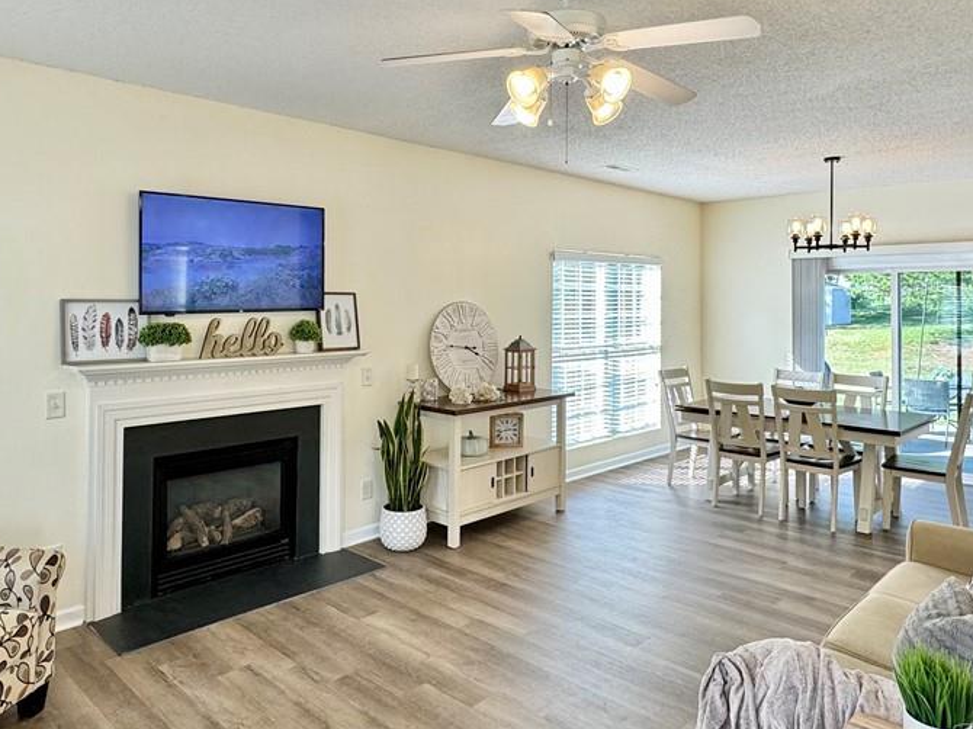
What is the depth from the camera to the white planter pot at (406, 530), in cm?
441.0
